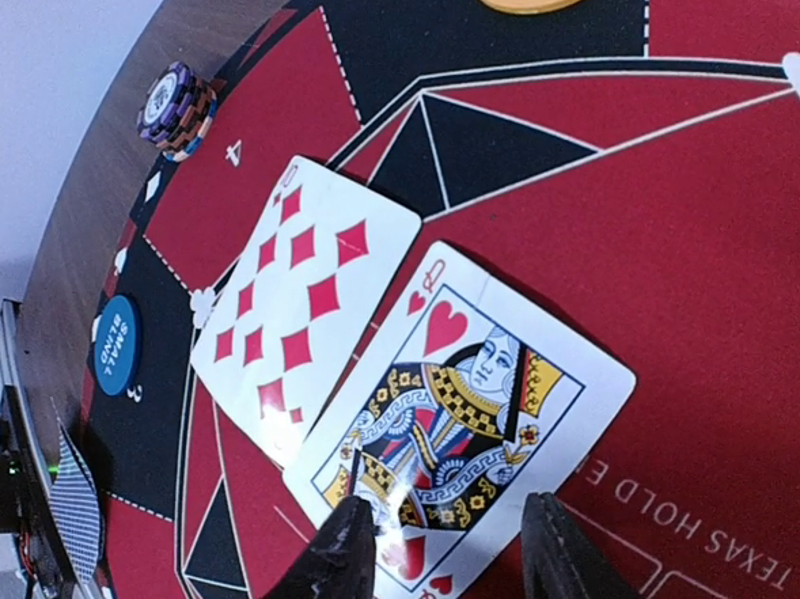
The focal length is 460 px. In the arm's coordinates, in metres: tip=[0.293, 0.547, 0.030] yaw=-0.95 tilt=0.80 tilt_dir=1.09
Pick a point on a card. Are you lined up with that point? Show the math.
Card: at (476, 401)
Where the gripper would land if lowered vertically: (462, 509)
Gap right in the image ~ 0.004 m
Gap up in the image ~ 0.027 m
Image right, in the arm's axes = (cos(yaw), sin(yaw)) = (cos(-0.95), sin(-0.95)) = (0.582, -0.813)
Image up, in the arm's axes = (-sin(yaw), cos(yaw)) = (0.813, 0.582)
Move = gap right * image right + gap up * image up = 0.004 * (0.582, -0.813) + 0.027 * (0.813, 0.582) = (0.024, 0.012) m
New position = tip + move = (0.293, 0.547) + (0.024, 0.012) = (0.317, 0.559) m
Distance to move = sqrt(0.024**2 + 0.012**2) = 0.027 m
Lined up (within 0.02 m)? 0.027 >= 0.02, so no
